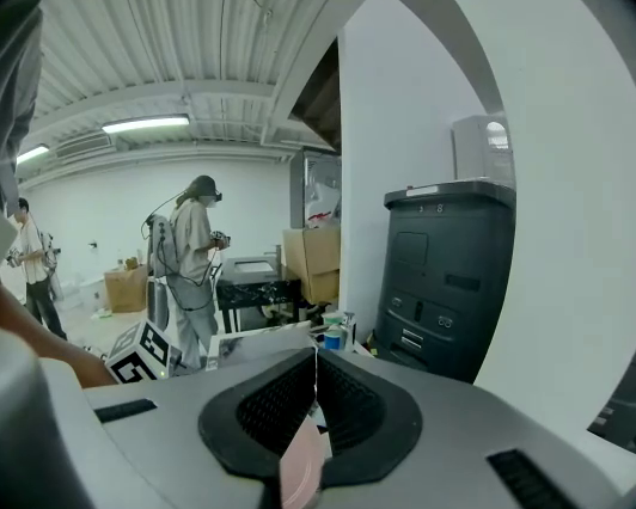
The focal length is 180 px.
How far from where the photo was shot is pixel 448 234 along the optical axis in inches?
21.48

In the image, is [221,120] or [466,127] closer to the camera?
[466,127]

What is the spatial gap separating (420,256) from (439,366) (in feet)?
1.444

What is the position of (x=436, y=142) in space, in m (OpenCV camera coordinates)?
(0.963, -0.915, 1.188)

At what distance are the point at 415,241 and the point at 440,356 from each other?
45.8 centimetres

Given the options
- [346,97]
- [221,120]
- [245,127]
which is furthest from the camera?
[245,127]

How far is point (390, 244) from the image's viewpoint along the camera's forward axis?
0.810m

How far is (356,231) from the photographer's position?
973 mm

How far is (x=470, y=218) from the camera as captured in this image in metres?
0.479

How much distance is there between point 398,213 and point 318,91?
71.43 inches

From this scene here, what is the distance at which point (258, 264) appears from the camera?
59.47 inches

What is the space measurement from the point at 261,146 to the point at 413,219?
9.674 feet

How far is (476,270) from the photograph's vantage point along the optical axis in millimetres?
471

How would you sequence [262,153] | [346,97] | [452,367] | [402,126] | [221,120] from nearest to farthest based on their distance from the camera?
[452,367]
[346,97]
[402,126]
[221,120]
[262,153]

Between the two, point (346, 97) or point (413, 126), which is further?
point (413, 126)

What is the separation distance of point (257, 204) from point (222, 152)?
105.6cm

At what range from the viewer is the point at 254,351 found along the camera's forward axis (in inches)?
22.73

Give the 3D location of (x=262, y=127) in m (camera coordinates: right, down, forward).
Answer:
(-0.823, -1.897, 2.326)

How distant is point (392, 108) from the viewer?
97.7cm

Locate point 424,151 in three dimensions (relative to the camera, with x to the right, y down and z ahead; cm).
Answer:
(79.1, -77.2, 113.1)

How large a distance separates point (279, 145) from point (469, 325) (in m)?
3.149

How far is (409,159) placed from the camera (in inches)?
42.22
